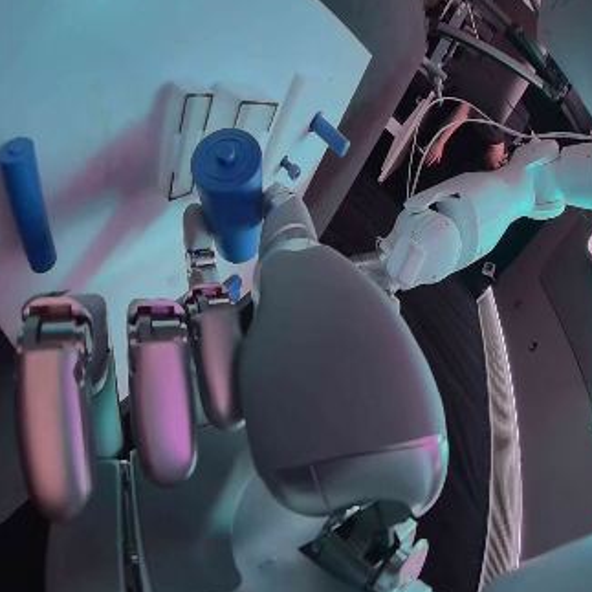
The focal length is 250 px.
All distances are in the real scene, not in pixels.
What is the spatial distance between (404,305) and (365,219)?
60.9cm

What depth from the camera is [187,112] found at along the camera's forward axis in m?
0.100

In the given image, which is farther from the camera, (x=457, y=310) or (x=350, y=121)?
(x=457, y=310)

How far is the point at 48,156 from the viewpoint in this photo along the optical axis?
0.195 feet

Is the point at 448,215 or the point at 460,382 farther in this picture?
the point at 460,382

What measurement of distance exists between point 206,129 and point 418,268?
11.22 inches

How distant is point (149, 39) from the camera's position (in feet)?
0.223

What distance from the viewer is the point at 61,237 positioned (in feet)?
0.281

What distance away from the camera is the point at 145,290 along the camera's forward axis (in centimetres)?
18.1

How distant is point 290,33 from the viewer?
0.431 feet

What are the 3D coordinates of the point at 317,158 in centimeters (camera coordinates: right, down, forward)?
(3.5, -15.5, 32.9)

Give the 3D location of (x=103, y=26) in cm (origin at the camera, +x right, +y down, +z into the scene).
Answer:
(-6.7, -8.0, 4.9)

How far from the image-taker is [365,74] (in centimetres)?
28.0

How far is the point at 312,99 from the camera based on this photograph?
0.685 feet

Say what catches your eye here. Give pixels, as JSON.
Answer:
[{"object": "blue cylinder", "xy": [231, 189]}, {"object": "blue peg", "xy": [28, 202]}]

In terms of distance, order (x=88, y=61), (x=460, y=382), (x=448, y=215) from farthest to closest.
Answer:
(x=460, y=382)
(x=448, y=215)
(x=88, y=61)

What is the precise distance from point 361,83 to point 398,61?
0.531 feet
